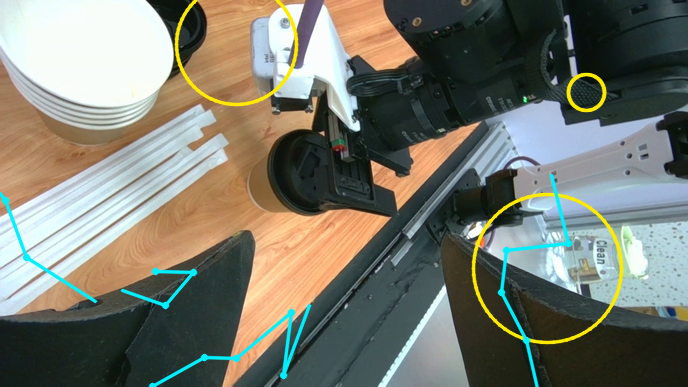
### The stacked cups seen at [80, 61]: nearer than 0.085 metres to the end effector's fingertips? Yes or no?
no

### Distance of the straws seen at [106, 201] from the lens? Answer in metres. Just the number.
0.319

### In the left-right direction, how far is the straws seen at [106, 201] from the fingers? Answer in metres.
left by 0.224

